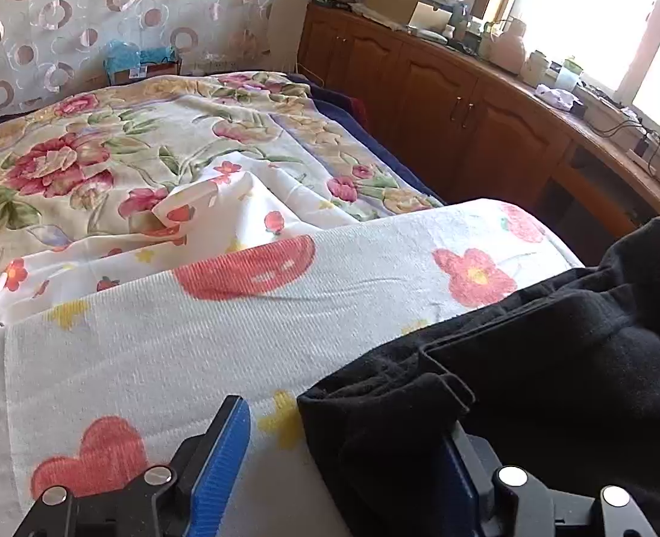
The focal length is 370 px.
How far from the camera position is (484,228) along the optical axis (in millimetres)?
240

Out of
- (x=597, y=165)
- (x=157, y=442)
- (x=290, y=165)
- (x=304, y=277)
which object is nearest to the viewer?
(x=157, y=442)

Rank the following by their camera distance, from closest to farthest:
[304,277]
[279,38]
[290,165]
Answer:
[304,277] < [290,165] < [279,38]

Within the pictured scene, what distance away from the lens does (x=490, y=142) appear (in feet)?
3.620

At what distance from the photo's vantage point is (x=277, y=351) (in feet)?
0.468

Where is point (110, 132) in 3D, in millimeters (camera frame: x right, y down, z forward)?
(-500, -328, 711)

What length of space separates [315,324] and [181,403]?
64mm

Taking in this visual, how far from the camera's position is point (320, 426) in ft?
0.380

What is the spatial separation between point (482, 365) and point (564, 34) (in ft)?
5.533

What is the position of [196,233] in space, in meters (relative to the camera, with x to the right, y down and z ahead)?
(-0.173, -0.049, 0.465)

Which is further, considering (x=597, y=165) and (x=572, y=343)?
(x=597, y=165)

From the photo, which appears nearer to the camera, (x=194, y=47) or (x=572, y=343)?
(x=572, y=343)

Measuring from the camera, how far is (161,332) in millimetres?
137

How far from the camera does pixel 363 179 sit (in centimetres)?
75.7

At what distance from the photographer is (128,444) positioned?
0.338 ft

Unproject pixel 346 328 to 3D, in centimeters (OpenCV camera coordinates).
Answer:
(0.7, 2.5, 15.7)

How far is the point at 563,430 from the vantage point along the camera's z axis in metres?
0.117

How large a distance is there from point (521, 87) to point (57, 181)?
4.208 ft

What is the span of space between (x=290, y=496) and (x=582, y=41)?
5.686 feet

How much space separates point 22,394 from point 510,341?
191mm

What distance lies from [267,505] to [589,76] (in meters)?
1.683

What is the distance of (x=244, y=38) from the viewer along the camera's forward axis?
1536 millimetres

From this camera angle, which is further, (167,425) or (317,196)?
(317,196)
